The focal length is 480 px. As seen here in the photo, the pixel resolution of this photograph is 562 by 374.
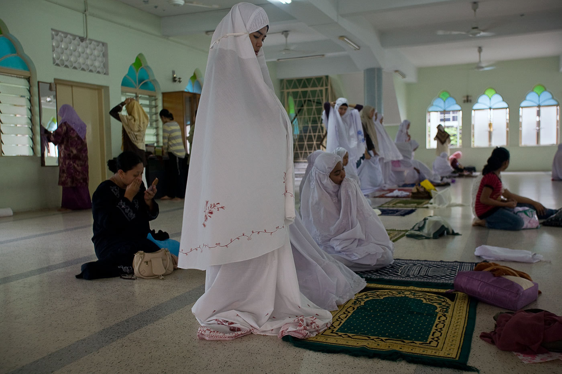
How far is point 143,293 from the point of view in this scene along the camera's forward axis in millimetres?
2924

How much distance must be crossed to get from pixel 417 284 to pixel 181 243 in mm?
1527

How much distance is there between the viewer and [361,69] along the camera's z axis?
12188 millimetres

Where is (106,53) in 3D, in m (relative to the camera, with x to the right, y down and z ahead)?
(-2.83, -2.17, 7.82)

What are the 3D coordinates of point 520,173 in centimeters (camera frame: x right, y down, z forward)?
(691, -38, 1391)

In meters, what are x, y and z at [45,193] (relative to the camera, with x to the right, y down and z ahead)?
(-3.52, 0.10, 7.18)

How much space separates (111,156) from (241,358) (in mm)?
6759

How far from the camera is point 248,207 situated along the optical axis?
2.14 meters

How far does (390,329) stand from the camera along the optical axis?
2.23 metres

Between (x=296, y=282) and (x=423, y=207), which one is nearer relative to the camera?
(x=296, y=282)

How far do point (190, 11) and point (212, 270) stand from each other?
7.18 m

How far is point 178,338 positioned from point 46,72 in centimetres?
598

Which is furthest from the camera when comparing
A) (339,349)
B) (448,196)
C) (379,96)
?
(379,96)

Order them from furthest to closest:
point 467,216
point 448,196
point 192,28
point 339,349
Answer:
point 192,28
point 448,196
point 467,216
point 339,349

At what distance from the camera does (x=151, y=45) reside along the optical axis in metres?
8.80

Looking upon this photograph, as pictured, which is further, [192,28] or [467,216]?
[192,28]

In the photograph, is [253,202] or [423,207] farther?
[423,207]

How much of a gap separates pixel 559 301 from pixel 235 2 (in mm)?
7007

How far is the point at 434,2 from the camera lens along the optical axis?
7.60m

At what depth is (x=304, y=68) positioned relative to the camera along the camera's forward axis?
44.7 feet

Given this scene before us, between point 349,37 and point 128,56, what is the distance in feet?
13.7

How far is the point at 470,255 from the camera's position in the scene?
12.1 feet

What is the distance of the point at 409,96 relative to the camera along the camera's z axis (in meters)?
17.1
